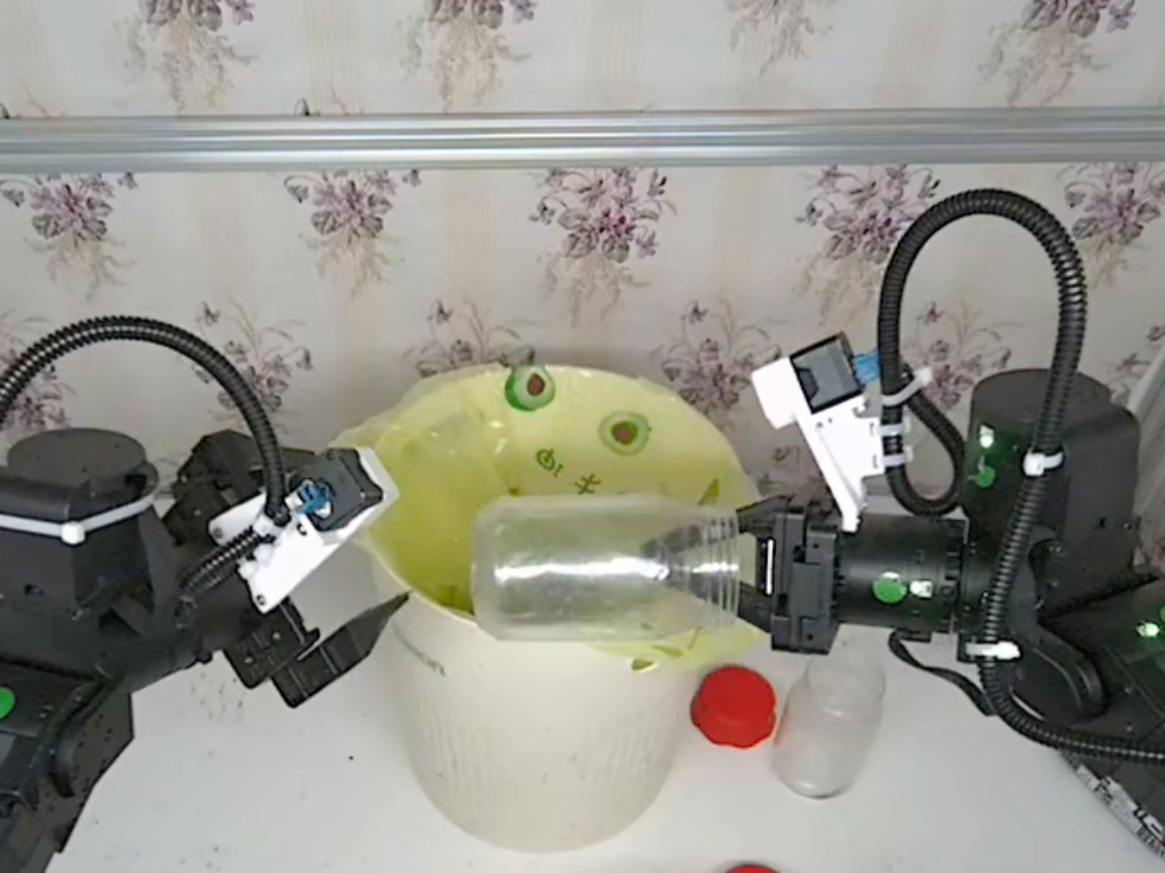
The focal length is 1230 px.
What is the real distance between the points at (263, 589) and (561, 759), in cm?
31.7
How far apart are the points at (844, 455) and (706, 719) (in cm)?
48.2
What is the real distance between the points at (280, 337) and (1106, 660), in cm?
83.0
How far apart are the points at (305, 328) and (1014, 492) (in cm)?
76.6
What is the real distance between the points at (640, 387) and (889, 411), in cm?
31.4
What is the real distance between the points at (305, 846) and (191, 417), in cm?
44.2
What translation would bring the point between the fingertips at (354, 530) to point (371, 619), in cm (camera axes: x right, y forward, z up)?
1.6, -5.6, -5.1
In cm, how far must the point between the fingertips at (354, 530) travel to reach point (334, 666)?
10.0
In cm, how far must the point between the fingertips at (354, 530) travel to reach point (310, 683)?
10.1
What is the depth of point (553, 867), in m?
0.975
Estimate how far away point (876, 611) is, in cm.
59.3
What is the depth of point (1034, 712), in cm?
52.4
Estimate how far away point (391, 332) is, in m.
1.141
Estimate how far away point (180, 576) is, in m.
0.589
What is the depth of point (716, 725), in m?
1.041
